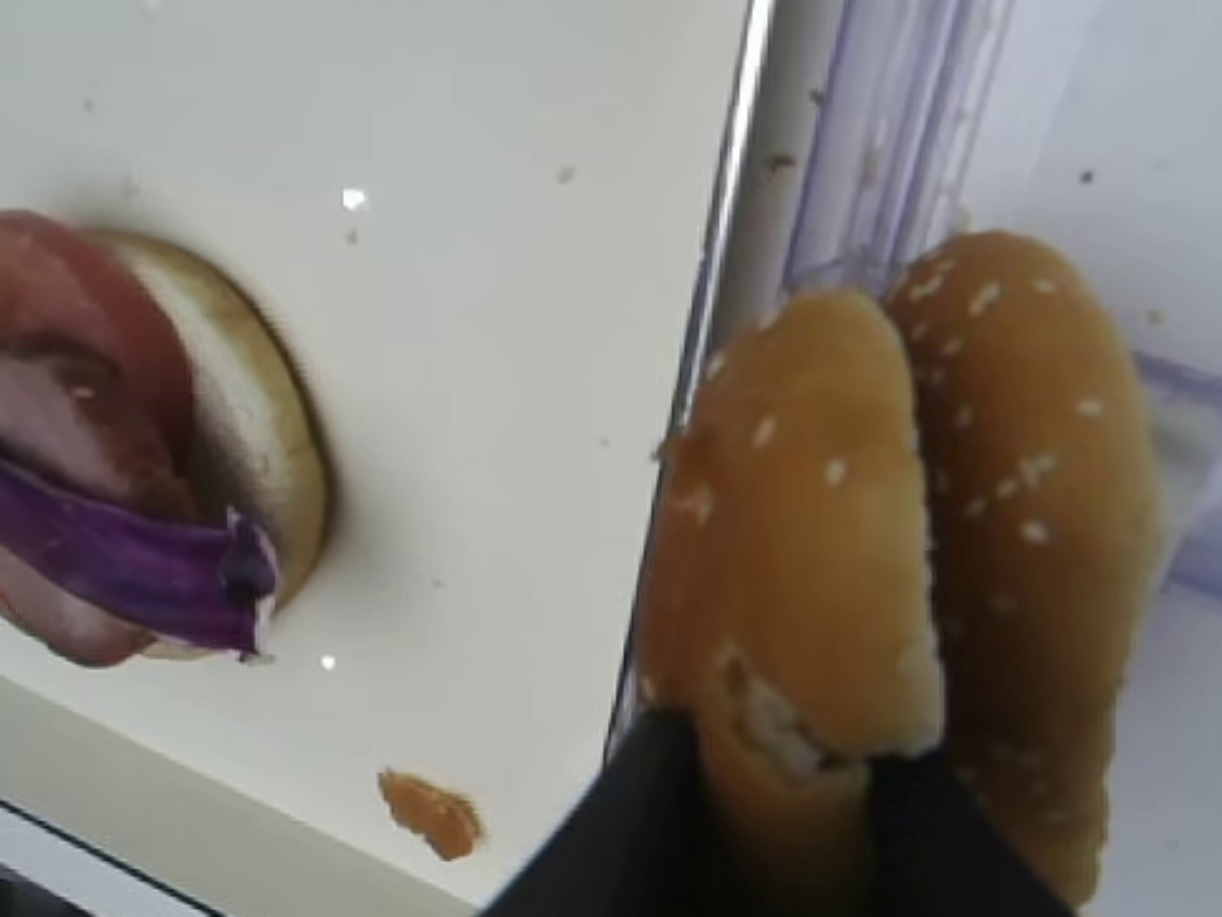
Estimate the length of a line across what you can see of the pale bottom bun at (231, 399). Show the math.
Physical size ~ 7.0 cm
Edges: (168, 243), (304, 580)
Size in the image = sqrt((304 - 168)**2 + (580 - 243)**2) = 363 px
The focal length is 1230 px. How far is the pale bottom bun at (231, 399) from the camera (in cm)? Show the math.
Distance from the camera = focal length * physical size / size in the image = 1230 * 7.0 / 363 = 23.7 cm
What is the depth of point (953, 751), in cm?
13.1
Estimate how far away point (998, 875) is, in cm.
8.7
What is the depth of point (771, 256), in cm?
20.1
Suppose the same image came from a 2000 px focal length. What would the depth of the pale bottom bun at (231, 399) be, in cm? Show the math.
Distance from the camera = focal length * physical size / size in the image = 2000 * 7.0 / 363 = 38.6 cm
